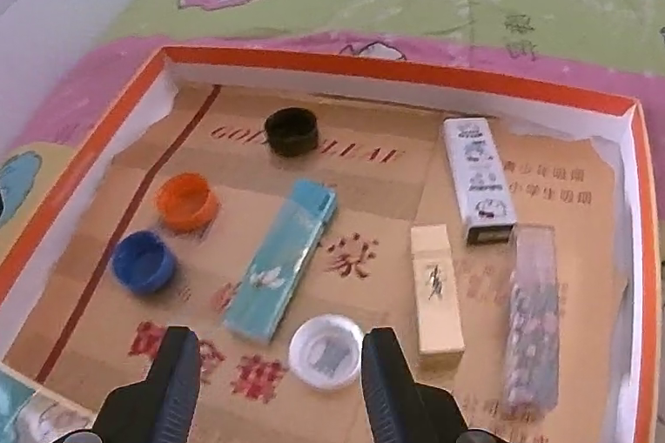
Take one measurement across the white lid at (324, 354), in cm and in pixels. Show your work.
Physical size ≈ 3.2 cm
Edge pixels: (321, 389), (328, 314)
Size in the image = √((328 - 321)² + (389 - 314)²) = 75 px
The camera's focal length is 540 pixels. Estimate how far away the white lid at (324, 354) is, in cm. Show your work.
Depth = focal length × physical size / size in the image = 540 × 3.2 / 75 = 23.0 cm
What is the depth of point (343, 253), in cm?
25.0
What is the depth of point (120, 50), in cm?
41.8
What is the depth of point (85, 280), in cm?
27.0
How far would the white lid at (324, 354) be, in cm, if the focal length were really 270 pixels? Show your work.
Depth = focal length × physical size / size in the image = 270 × 3.2 / 75 = 11.5 cm
